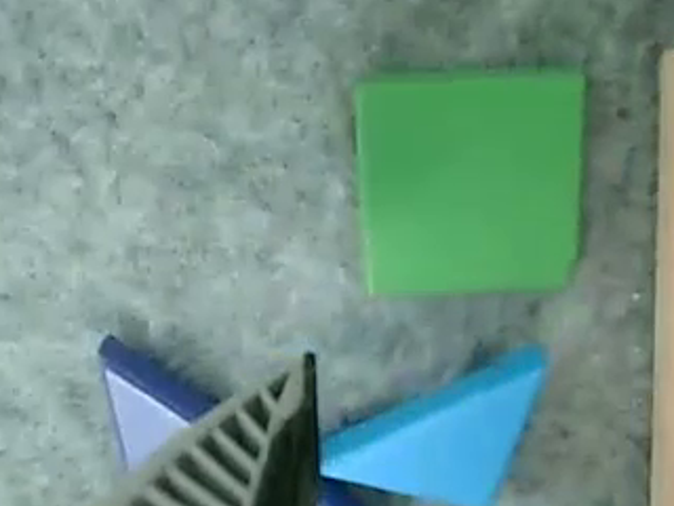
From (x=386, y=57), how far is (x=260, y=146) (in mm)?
24

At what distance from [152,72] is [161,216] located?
23mm

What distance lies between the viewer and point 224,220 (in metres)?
0.156

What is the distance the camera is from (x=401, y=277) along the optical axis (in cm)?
15.7

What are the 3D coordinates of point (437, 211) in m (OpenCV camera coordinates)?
(0.016, -0.007, 0.151)

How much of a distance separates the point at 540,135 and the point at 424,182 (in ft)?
0.063

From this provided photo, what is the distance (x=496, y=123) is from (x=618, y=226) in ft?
0.112

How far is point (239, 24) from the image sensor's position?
0.147 metres

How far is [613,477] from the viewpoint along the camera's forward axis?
0.170 meters

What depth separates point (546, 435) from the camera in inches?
6.61

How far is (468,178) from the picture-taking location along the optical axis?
0.488 ft

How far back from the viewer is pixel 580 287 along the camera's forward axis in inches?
6.38

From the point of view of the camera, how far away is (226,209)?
155 mm

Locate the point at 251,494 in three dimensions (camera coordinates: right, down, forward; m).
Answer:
(-0.009, 0.025, 0.101)

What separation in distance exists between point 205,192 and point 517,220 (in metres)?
0.050

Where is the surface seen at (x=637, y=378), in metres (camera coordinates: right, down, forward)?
(0.053, 0.022, 0.165)

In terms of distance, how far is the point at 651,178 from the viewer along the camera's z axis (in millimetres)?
161

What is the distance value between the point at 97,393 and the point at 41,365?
11mm
